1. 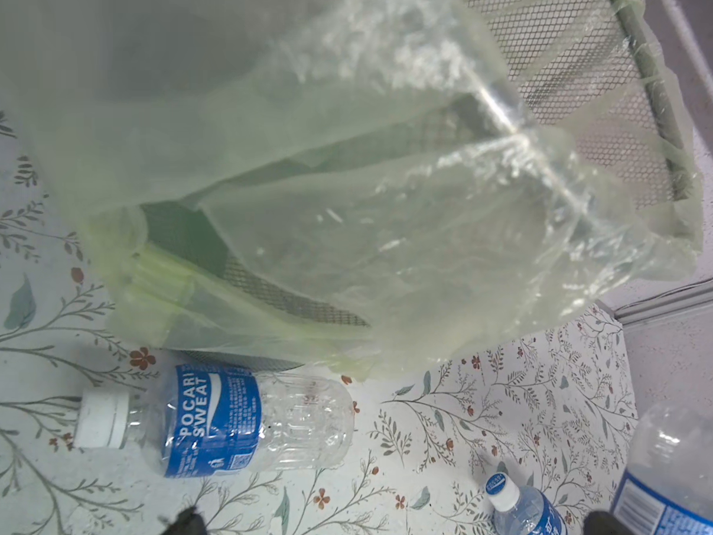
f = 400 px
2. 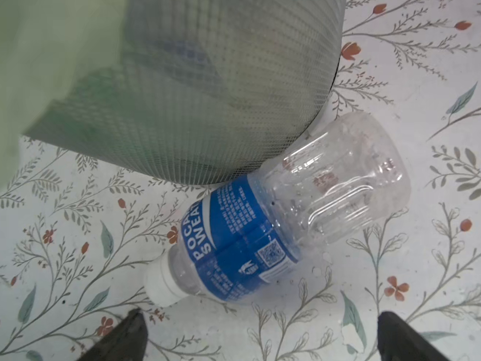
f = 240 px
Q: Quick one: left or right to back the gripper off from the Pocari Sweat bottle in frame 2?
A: left
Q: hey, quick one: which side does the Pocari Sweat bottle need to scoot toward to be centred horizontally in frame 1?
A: right
